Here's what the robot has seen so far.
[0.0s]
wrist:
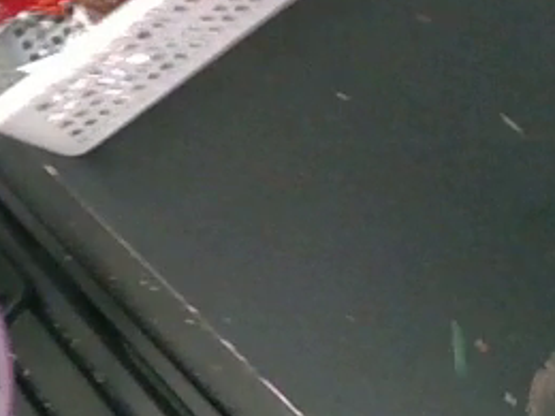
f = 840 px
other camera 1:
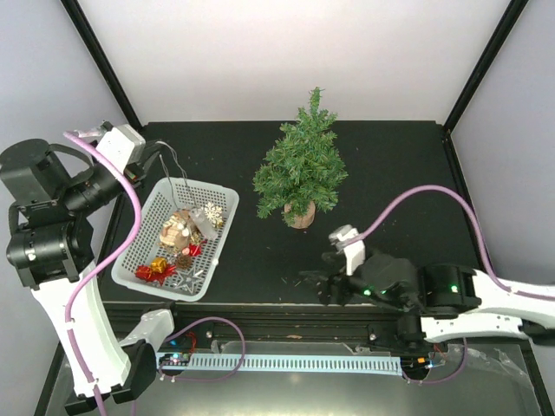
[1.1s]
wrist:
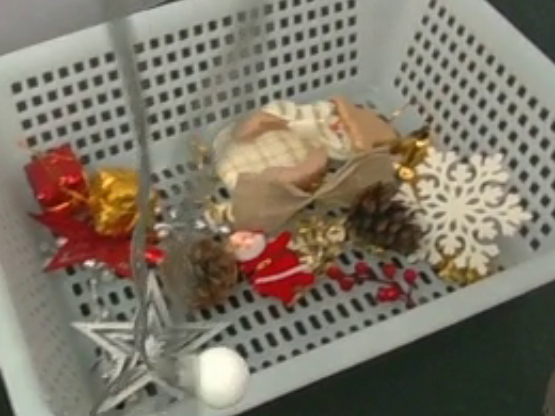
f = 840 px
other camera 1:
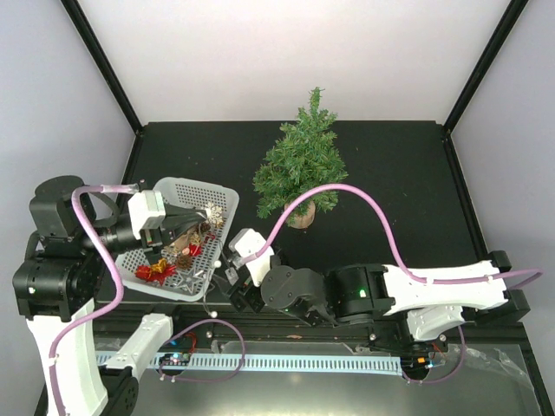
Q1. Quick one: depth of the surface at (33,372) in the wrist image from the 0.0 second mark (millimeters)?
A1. Approx. 438 millimeters.

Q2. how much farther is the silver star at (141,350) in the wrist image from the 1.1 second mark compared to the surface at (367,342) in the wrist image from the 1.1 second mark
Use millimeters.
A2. Approx. 84 millimeters.

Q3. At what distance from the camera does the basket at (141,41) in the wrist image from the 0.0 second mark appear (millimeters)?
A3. Approx. 415 millimeters.

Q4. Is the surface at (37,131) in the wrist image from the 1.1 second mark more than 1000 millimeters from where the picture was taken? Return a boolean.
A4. False

